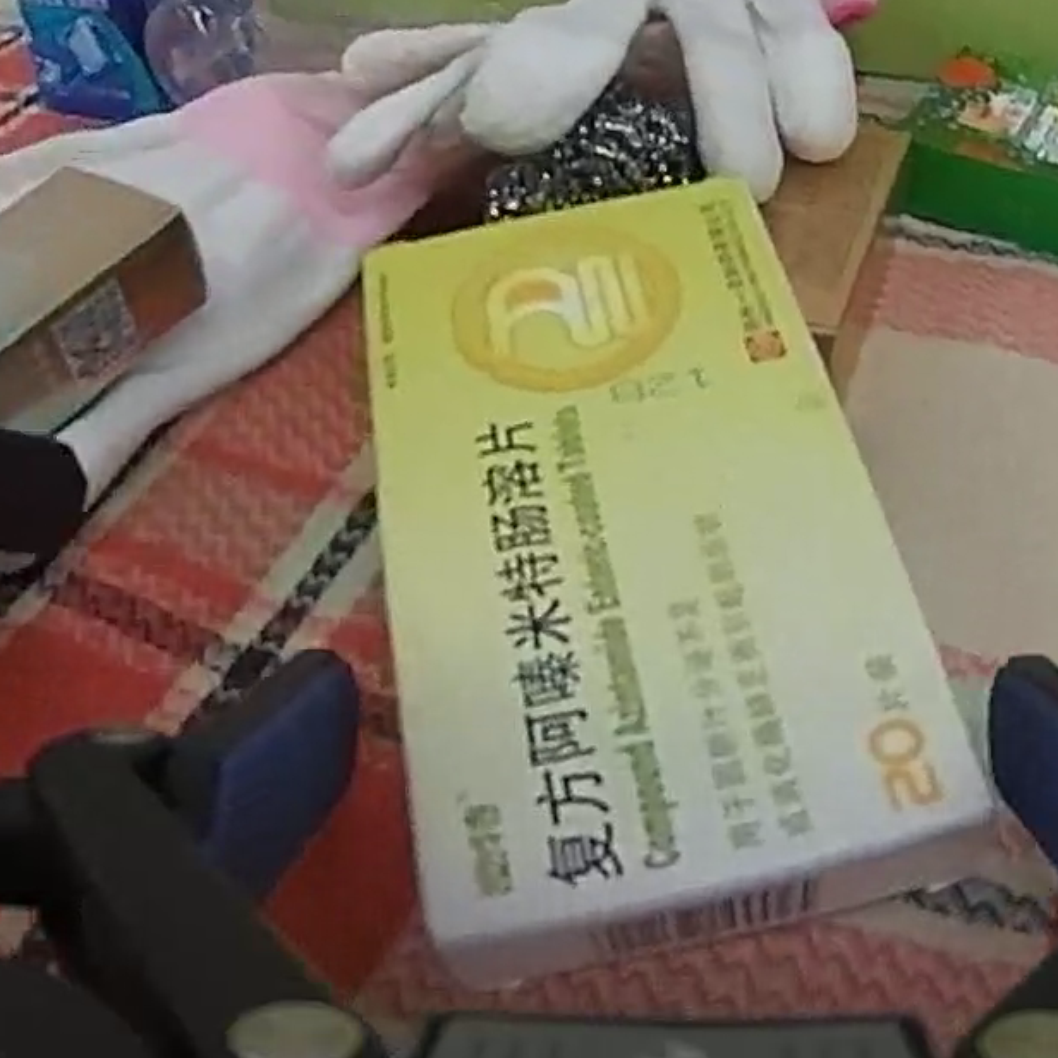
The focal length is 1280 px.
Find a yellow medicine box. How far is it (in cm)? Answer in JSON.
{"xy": [650, 555], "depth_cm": 14.5}
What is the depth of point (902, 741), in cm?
12.8
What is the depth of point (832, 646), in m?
0.136
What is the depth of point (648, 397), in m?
0.162
